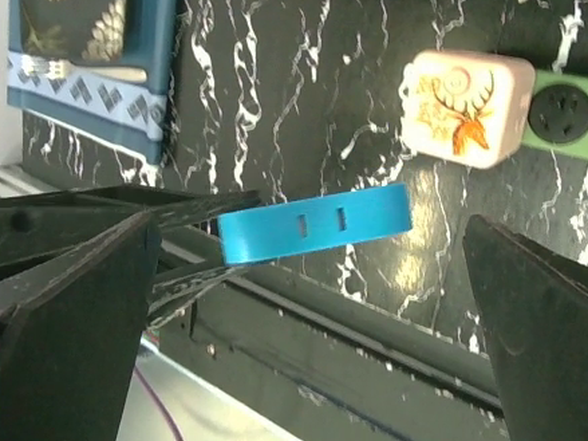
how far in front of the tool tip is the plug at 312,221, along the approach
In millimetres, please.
8 millimeters.
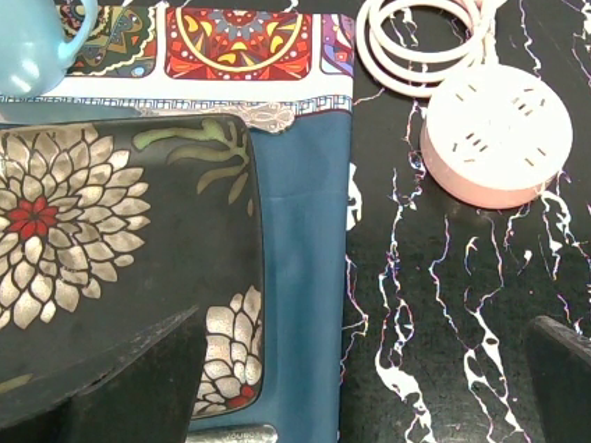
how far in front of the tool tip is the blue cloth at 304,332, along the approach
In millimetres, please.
93 millimeters.
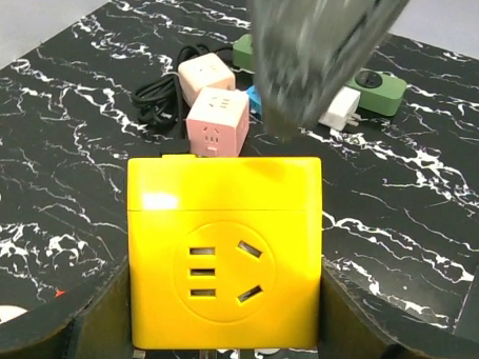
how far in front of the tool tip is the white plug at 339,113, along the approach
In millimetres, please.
347 millimeters.
